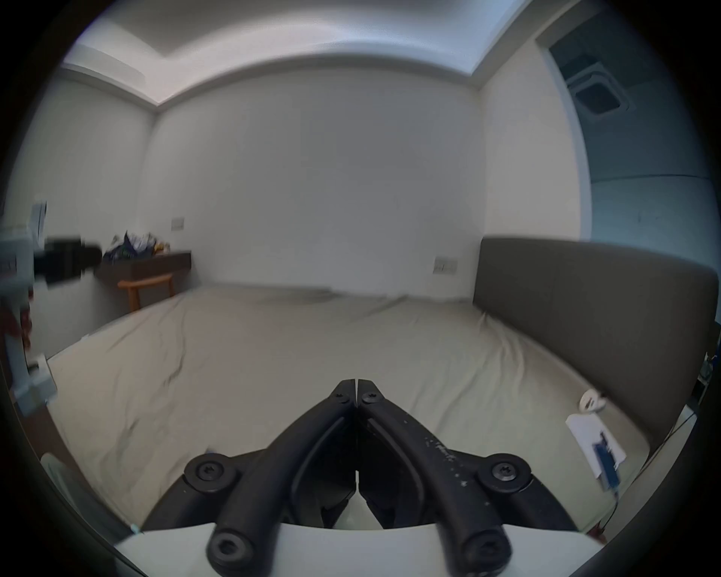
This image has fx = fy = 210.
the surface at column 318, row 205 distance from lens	4.4 feet
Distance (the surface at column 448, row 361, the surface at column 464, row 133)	5.3 feet
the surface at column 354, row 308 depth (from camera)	3.8 feet
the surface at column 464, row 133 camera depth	4.0 feet
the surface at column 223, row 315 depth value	2.8 feet
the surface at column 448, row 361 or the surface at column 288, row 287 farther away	The surface at column 288, row 287
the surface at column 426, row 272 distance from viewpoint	4.7 feet
